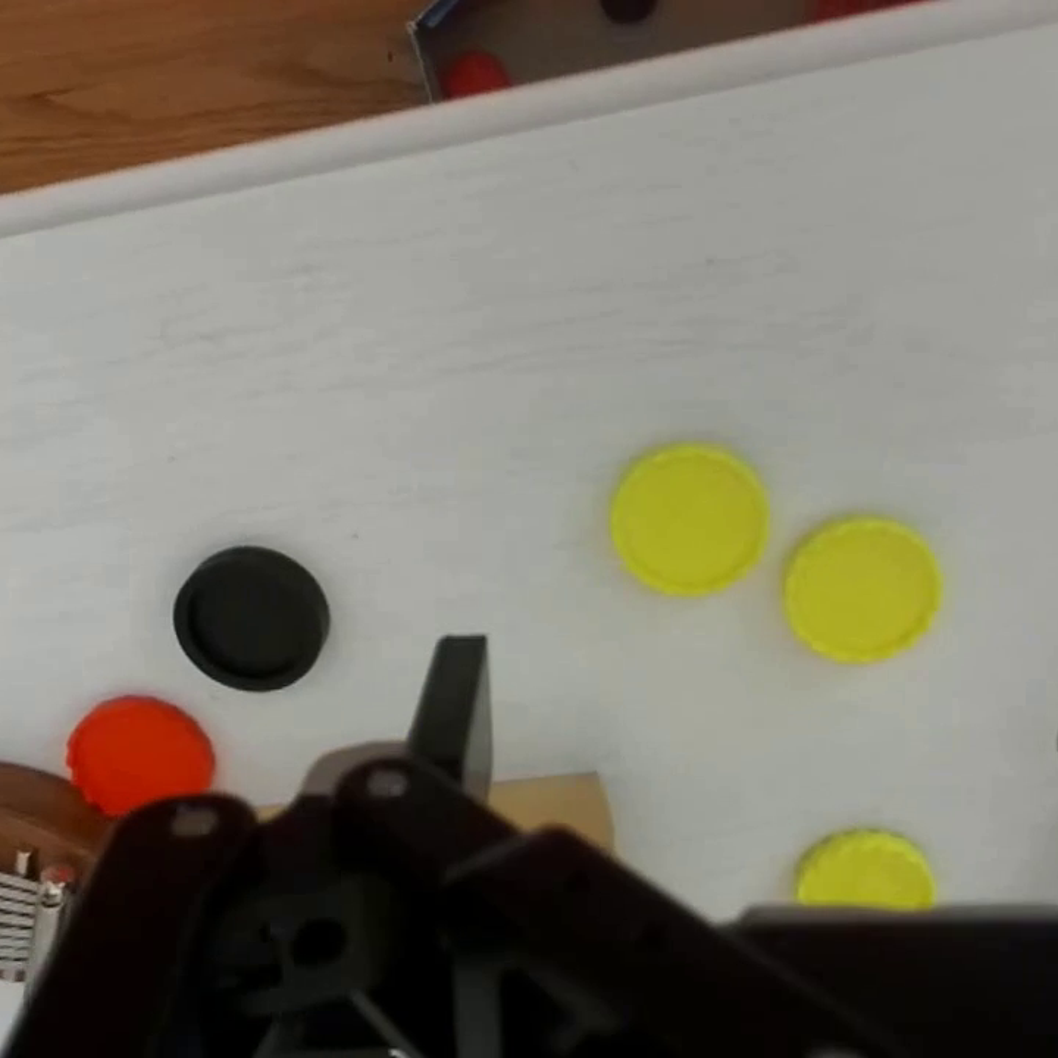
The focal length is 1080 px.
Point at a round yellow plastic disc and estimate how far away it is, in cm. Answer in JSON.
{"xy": [691, 519], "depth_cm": 21.3}
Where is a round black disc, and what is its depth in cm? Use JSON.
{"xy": [252, 616], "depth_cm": 22.7}
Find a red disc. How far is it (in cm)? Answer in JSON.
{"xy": [141, 753], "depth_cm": 24.2}
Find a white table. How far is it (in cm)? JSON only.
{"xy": [460, 369], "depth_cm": 20.7}
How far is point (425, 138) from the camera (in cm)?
19.2
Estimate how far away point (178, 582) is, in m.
0.229
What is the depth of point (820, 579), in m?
0.217
